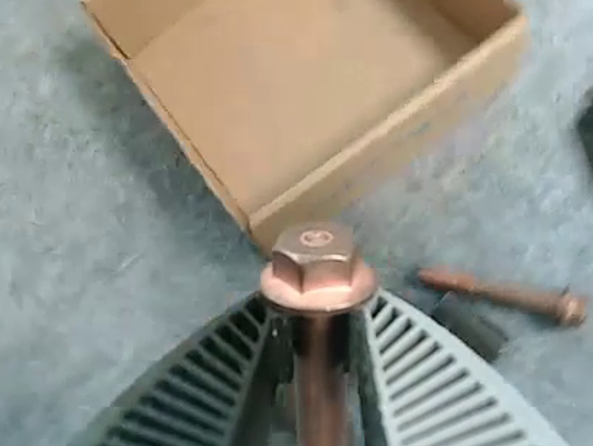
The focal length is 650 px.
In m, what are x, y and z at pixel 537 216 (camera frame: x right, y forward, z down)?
(0.113, 0.300, -0.003)

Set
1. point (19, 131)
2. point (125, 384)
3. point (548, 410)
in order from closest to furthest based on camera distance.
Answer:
point (548, 410)
point (125, 384)
point (19, 131)

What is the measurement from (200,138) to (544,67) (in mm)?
179

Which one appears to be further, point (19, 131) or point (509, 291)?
point (19, 131)

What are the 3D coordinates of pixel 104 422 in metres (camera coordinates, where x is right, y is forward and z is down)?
(-0.026, 0.092, 0.027)

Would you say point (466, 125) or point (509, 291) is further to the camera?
point (466, 125)

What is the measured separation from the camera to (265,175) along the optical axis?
1.076 feet

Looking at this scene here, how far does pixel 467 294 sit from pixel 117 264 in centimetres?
17.1

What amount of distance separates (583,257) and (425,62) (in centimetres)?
12.3

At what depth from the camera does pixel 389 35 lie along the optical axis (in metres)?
0.34

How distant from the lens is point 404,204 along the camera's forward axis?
0.31 meters

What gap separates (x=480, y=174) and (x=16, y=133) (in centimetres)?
25.0

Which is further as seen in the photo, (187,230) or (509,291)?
(187,230)

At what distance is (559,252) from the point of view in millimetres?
293

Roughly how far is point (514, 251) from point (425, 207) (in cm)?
4.6

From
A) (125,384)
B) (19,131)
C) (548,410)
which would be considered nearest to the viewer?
(548,410)

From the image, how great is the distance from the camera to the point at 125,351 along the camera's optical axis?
12.52 inches

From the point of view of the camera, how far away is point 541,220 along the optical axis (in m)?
0.30

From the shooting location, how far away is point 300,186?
0.27 m

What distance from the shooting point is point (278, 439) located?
293mm

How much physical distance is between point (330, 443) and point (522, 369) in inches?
6.82

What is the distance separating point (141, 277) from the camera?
32.8 centimetres

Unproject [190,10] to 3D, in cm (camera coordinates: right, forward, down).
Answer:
(-5.7, 35.4, -11.5)
